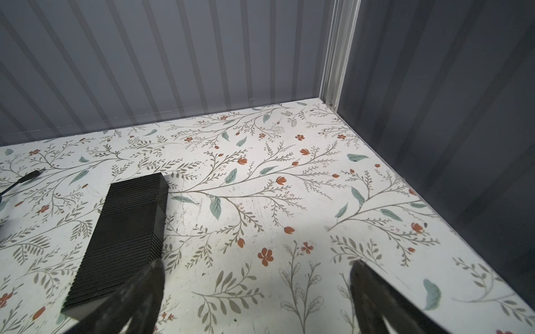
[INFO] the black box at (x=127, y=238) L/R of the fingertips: left
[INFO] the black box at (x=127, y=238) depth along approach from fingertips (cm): 8
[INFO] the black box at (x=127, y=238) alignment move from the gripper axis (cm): 14 left and 7 down
